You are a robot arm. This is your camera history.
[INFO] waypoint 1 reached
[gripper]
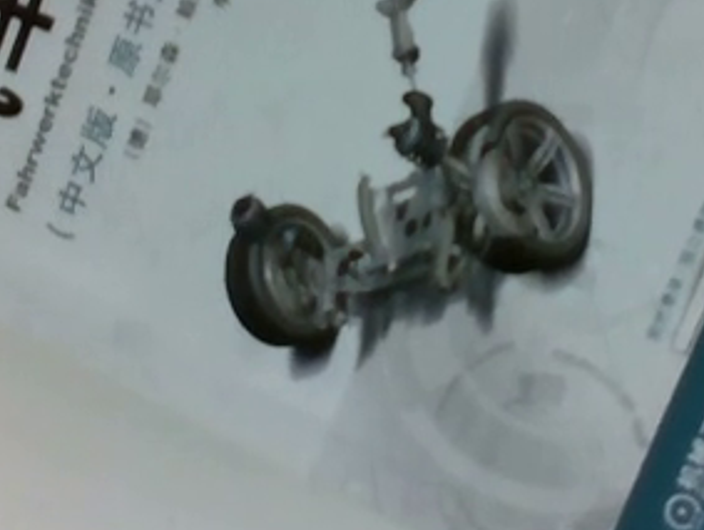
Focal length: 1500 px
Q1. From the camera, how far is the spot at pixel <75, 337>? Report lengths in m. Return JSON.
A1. {"answer_m": 0.32}

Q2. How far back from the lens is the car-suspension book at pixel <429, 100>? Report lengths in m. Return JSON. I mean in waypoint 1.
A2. {"answer_m": 0.29}

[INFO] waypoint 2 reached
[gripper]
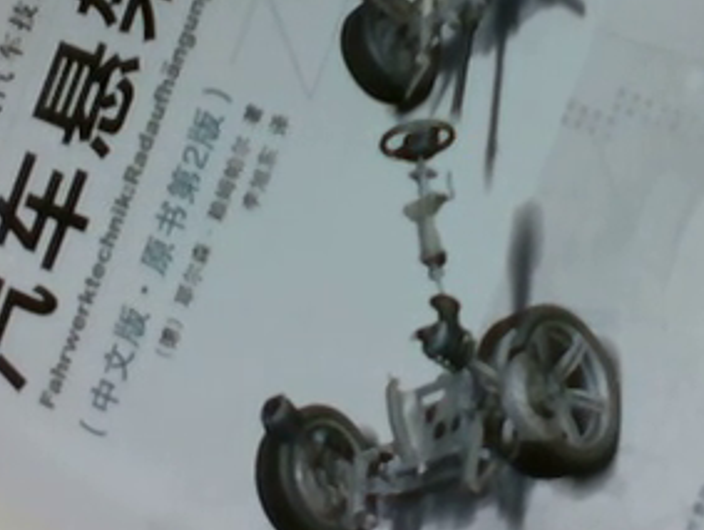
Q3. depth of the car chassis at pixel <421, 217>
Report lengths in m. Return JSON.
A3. {"answer_m": 0.30}

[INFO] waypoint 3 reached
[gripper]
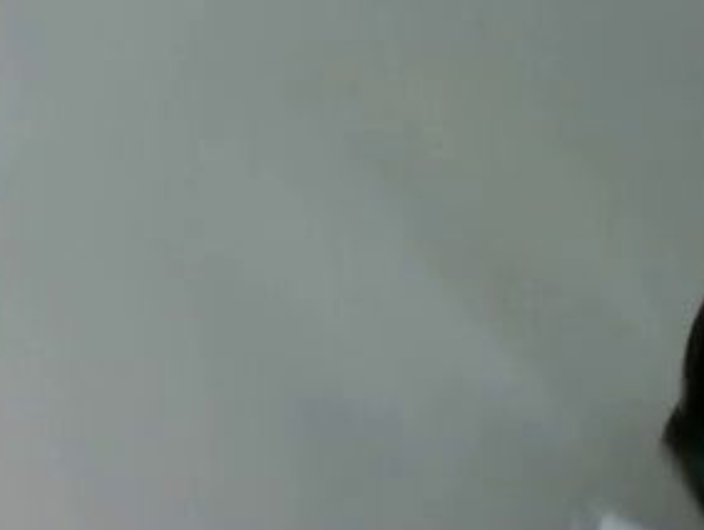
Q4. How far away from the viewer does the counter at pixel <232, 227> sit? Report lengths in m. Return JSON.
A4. {"answer_m": 0.44}

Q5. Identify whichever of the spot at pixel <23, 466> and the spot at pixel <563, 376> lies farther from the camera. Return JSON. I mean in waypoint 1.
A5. {"answer": "spot at pixel <23, 466>"}

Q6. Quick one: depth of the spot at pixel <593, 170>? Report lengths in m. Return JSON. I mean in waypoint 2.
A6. {"answer_m": 0.28}

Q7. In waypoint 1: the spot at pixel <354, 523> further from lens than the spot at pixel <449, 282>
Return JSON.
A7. {"answer": true}

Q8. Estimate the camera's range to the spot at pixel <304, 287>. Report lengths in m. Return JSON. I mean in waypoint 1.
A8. {"answer_m": 0.30}

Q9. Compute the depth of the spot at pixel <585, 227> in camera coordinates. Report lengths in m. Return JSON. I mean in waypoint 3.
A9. {"answer_m": 0.38}

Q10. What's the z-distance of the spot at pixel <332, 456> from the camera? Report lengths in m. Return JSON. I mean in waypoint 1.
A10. {"answer_m": 0.30}

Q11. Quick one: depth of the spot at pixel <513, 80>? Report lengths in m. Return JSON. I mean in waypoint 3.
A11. {"answer_m": 0.42}

